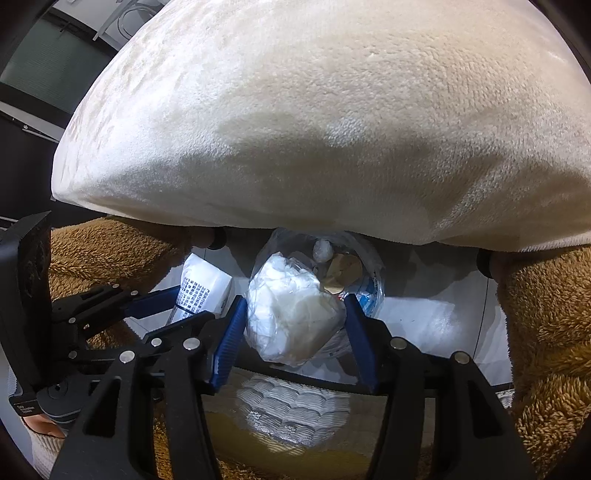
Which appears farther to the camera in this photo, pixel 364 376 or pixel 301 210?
pixel 301 210

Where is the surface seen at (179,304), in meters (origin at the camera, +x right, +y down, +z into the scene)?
(-0.085, 0.044, 0.151)

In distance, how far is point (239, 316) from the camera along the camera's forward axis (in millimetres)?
104

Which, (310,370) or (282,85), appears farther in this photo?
(310,370)

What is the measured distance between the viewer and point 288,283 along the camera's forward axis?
0.115 meters

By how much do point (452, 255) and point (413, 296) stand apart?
0.132 metres

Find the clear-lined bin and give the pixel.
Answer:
(366, 273)

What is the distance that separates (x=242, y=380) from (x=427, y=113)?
48.3 cm

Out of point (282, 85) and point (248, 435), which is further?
point (248, 435)

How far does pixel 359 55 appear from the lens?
0.065m

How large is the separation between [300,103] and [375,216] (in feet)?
0.307

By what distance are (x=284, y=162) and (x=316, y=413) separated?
0.391 m

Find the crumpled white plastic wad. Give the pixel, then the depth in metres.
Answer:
(292,314), 0.105 metres

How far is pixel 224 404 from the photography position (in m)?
0.294

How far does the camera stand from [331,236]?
0.461 meters

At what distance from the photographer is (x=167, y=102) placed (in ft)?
0.361

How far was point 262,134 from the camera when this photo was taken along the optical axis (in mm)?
97

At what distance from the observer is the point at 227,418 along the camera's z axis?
0.846 feet

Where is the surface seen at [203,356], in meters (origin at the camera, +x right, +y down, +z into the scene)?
(-0.032, 0.040, 0.070)
